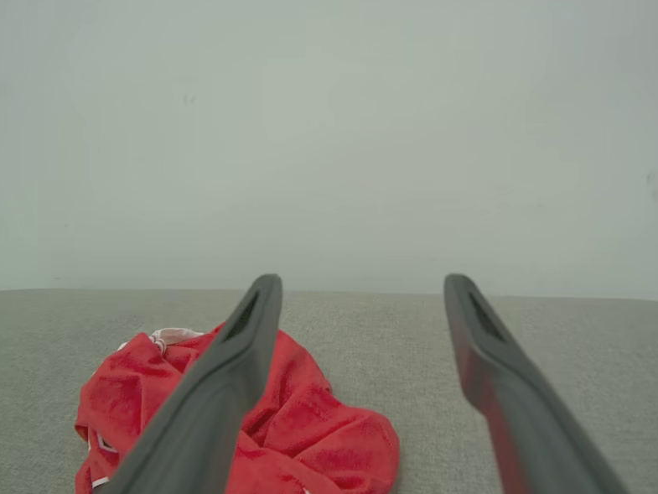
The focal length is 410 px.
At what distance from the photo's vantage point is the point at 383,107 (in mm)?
611

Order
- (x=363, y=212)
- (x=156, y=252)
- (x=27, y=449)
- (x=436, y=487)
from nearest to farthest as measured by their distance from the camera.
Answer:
(x=436, y=487) → (x=27, y=449) → (x=363, y=212) → (x=156, y=252)

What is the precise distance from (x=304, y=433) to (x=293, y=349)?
0.269 ft

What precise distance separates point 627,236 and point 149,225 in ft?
2.66

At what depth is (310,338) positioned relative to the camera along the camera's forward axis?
0.41 metres

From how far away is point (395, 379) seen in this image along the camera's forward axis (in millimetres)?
339

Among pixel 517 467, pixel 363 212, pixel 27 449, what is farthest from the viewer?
pixel 363 212

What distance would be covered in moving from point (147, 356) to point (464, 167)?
0.52 metres

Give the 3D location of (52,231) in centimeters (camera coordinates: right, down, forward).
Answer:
(-54.4, -3.0, 83.0)

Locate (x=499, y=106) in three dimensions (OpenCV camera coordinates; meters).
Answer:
(0.245, -0.202, 0.575)

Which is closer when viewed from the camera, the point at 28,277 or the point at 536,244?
the point at 536,244

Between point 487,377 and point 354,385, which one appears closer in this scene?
point 487,377

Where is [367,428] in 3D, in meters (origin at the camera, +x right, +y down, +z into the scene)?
(0.024, 0.114, 0.252)

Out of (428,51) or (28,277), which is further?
(28,277)

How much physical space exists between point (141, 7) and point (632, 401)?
79.4 cm

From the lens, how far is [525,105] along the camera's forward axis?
56.6 centimetres

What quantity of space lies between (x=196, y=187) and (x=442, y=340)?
1.683ft

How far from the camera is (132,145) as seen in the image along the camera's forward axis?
0.72m

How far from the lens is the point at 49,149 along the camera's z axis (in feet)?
2.51

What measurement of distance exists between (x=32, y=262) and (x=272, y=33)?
27.05 inches

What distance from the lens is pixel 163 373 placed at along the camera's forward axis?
249mm

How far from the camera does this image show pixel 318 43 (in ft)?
1.98

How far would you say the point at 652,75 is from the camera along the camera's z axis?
0.52 meters
